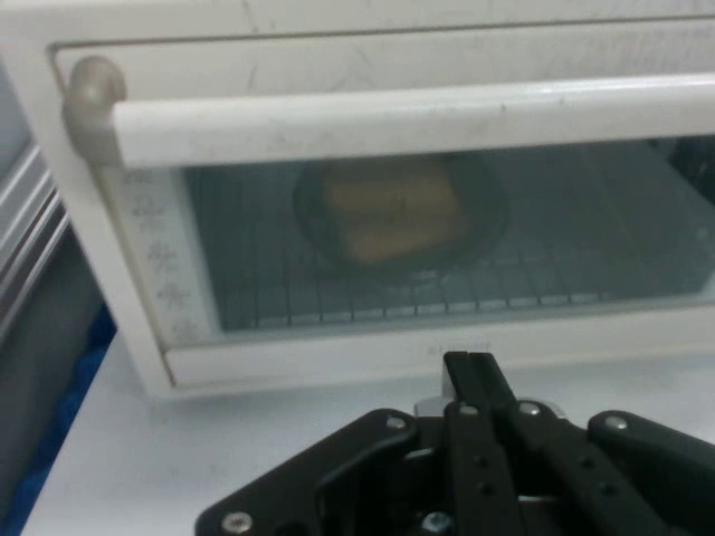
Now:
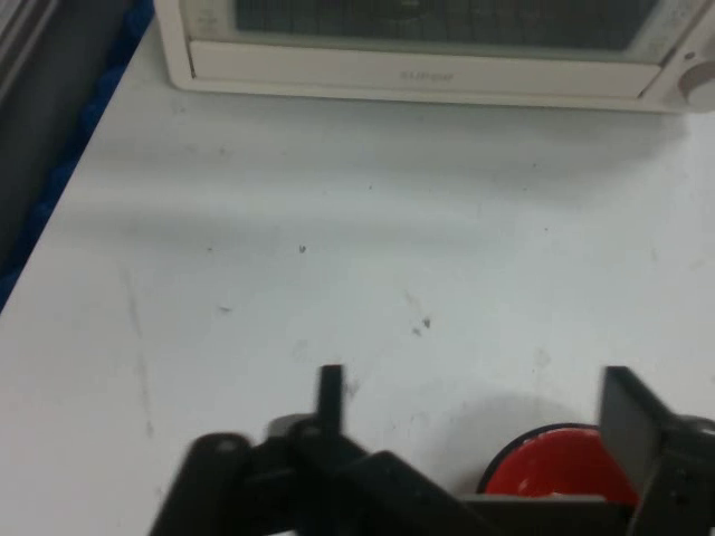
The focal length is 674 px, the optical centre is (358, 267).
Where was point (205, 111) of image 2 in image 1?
[191, 416]
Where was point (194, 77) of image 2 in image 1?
[175, 385]
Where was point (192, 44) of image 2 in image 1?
[168, 353]
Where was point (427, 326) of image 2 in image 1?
out of view
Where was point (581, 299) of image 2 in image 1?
out of view
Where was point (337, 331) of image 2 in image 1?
out of view
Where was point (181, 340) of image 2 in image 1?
out of view
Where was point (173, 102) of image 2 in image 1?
[153, 410]
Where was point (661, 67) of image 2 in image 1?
out of view
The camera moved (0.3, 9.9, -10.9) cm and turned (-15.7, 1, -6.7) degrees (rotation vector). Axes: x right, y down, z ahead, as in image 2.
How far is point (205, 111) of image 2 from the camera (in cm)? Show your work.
In image 1: (191, 416)
Lens distortion: small
With the camera's turn undone = (191, 416) rotated by (15.7, -1, 6.7) degrees = (176, 209)
Parallax in y = 209 - 111 = 98 px
Pixels from centre = 209 - 267 = -58 px
Depth = (focal length * move down - pixels from centre * move ahead) / parallax = (674 * 9.9 - (-58) * (-10.9)) / 98 = (6672.6 - 632.2) / 98 = 6040.4 / 98 = 61.6 cm
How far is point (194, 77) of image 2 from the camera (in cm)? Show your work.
In image 1: (175, 385)
Lens distortion: small
With the camera's turn undone = (175, 385) rotated by (15.7, -1, 6.7) degrees = (162, 177)
Parallax in y = 177 - 77 = 100 px
Pixels from centre = 177 - 267 = -90 px
Depth = (focal length * move down - pixels from centre * move ahead) / parallax = (674 * 9.9 - (-90) * (-10.9)) / 100 = (6672.6 - 981) / 100 = 5691.6 / 100 = 56.9 cm
